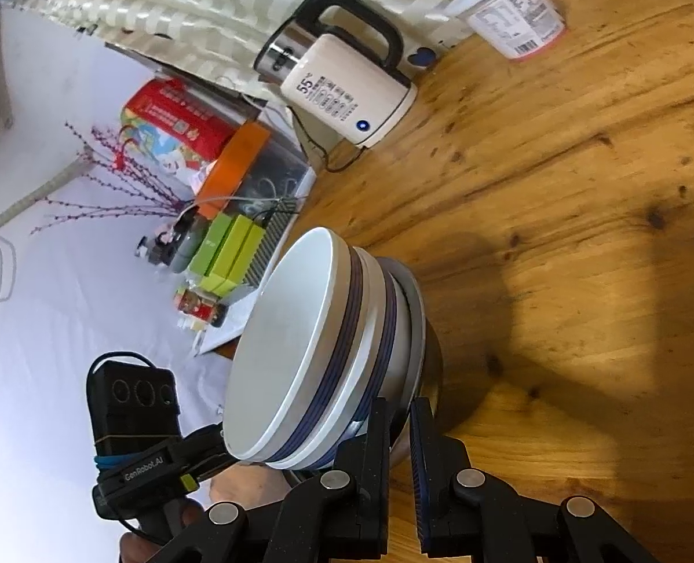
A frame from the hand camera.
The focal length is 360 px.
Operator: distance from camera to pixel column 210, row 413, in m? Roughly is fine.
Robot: Close to 1.25 m.
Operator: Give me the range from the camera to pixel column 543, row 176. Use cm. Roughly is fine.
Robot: Pixel column 543, row 176 sits about 20 cm away.
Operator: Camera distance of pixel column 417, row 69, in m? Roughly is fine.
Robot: Roughly 0.56 m from the viewpoint.
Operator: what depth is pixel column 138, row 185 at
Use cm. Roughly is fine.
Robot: Close to 105 cm.
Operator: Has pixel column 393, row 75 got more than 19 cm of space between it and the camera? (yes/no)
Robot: Yes.
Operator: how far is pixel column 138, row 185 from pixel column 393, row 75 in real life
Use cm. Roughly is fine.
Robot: About 97 cm.
